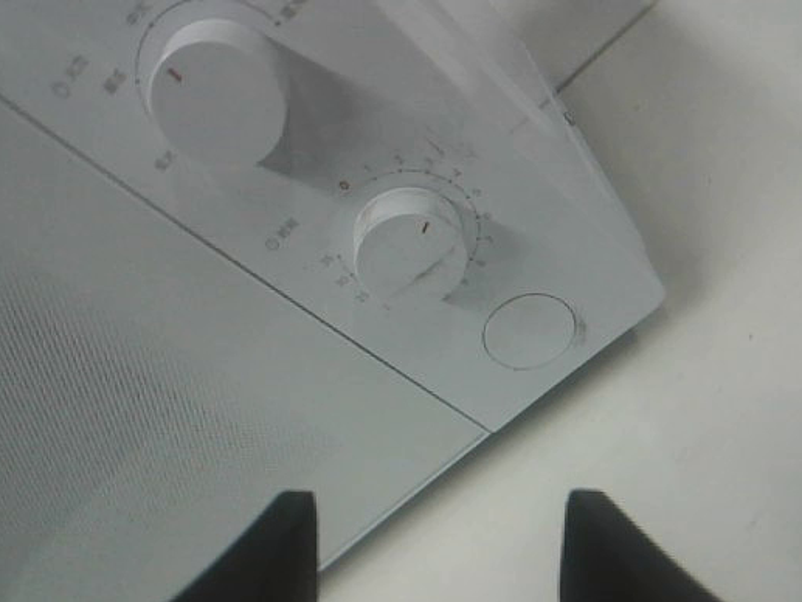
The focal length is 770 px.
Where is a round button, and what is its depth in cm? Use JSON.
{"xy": [531, 329], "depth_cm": 28.8}
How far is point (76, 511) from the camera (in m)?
0.322
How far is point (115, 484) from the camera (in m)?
0.317
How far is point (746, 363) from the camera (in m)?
0.264
